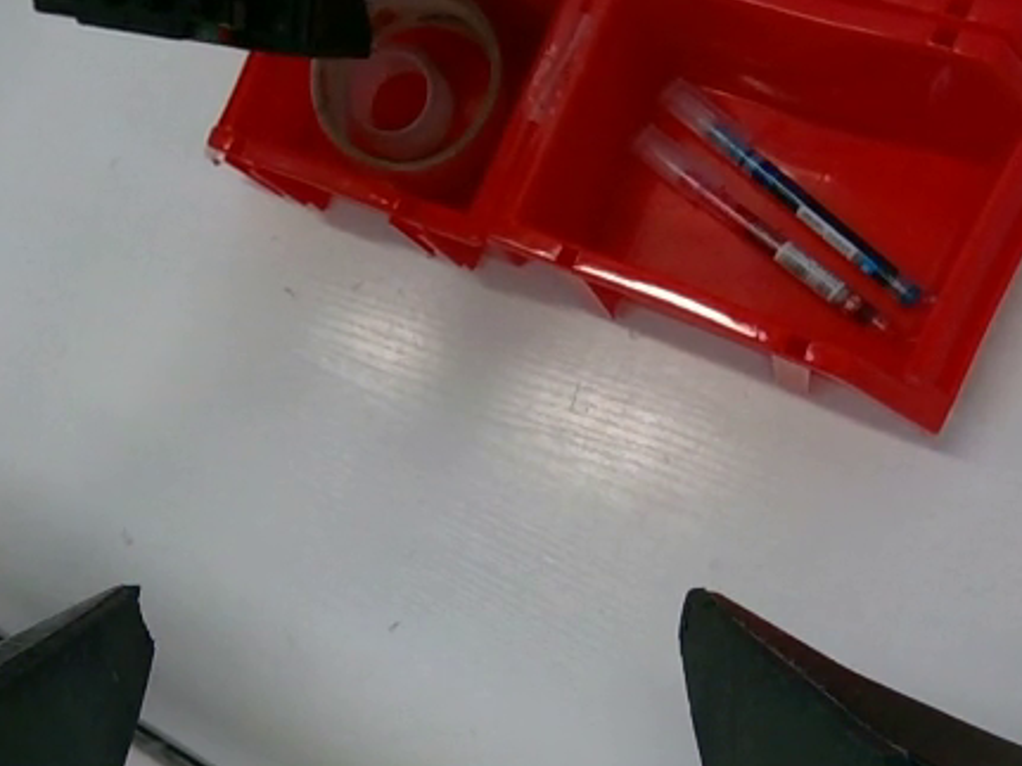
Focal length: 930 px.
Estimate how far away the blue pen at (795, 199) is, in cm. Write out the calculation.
True size ≈ 14.0 cm
Edges: (669, 88), (914, 305)
Apparent size = √((914 - 669)² + (305 - 88)²) = 327 px
Depth = focal length · true size / apparent size = 930 · 14.0 / 327 = 39.8 cm
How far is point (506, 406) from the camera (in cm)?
43.3
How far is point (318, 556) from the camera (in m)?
0.46
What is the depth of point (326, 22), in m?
0.33
